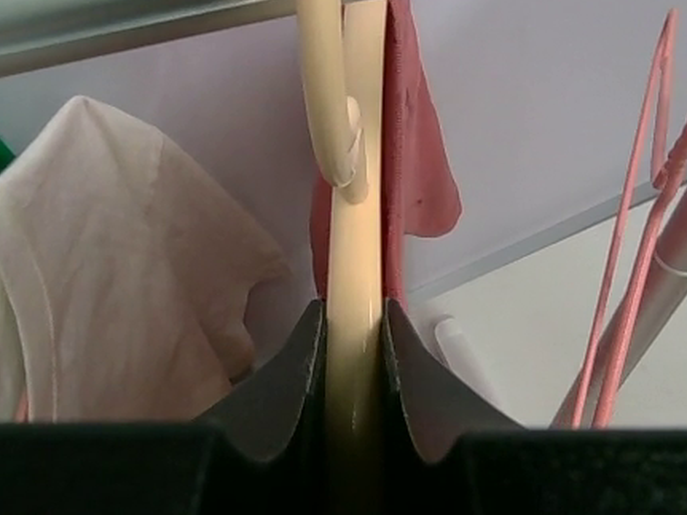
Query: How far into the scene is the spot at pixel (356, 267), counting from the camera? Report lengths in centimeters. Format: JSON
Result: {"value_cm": 13.1}
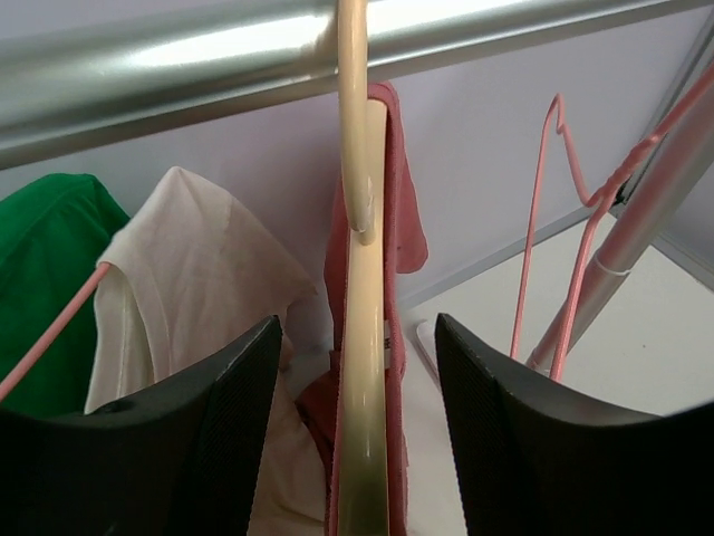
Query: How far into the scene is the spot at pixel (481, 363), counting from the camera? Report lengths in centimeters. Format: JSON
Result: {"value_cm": 9.9}
